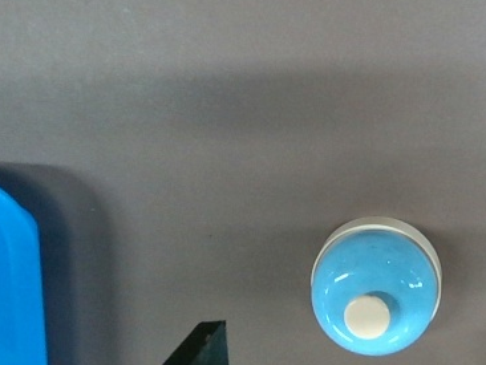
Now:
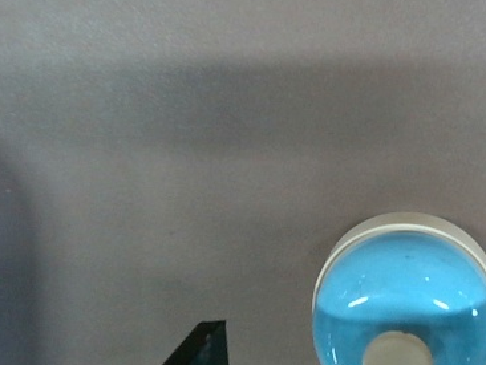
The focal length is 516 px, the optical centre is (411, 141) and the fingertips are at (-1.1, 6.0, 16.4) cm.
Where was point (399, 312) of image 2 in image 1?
[369, 284]
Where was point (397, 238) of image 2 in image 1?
[367, 234]
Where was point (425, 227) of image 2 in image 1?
[386, 227]
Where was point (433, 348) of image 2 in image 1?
[391, 306]
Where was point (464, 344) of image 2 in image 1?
[414, 304]
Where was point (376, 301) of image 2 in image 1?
[353, 277]
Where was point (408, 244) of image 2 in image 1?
[374, 238]
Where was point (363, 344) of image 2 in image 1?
[344, 304]
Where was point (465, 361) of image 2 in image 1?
[415, 315]
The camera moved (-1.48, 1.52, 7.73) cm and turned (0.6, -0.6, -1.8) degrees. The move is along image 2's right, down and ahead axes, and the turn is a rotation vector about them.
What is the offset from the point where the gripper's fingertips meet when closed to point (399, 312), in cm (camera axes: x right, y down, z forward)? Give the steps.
Match in image 1: (369, 284)
Lens distortion: small
Without the rotation = (369, 284) rotated by (-0.6, 0.6, 1.8) degrees = (370, 288)
Shift in x = 370 − 399 = -29 px
Pixels from centre = 370 − 411 = -41 px
Depth = (focal length × move right − pixels from centre × move ahead) / shift = (516 × (-1.48) − (-41) × 7.73) / (-29) = (-763.68 − (-316.93)) / (-29) = -446.75 / (-29) = 15.4 cm
Right of the camera = (x − centre x) × depth / focal length = (399 − 411) × 15.4 / 516 = -0.4 cm
Down from the camera = (y − centre y) × depth / focal length = (312 − 141) × 15.4 / 516 = 5.1 cm
From the fingertips = (right, down, depth) − fingertips = (-0.4, 5.1, 15.4) − (-1.1, 6.0, 16.4) = (0.7, -0.9, -1.0) cm
Is that point where the fingertips would close? yes
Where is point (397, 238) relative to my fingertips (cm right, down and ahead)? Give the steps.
Match in image 1: (367, 234)
Lens distortion: small
Without the rotation = (367, 234) rotated by (-0.6, 0.6, 1.8) degrees = (369, 238)
Shift in x = 369 − 397 = -28 px
Pixels from centre = 369 − 411 = -42 px
Depth = (focal length × move right − pixels from centre × move ahead) / shift = (516 × (-1.48) − (-42) × 7.73) / (-28) = (-763.68 − (-324.66)) / (-28) = -439.02 / (-28) = 15.7 cm
Right of the camera = (x − centre x) × depth / focal length = (397 − 411) × 15.7 / 516 = -0.4 cm
Down from the camera = (y − centre y) × depth / focal length = (238 − 141) × 15.7 / 516 = 3.0 cm
From the fingertips = (right, down, depth) − fingertips = (-0.4, 3.0, 15.7) − (-1.1, 6.0, 16.4) = (0.7, -3.0, -0.7) cm
Is that point where the fingertips would close? no
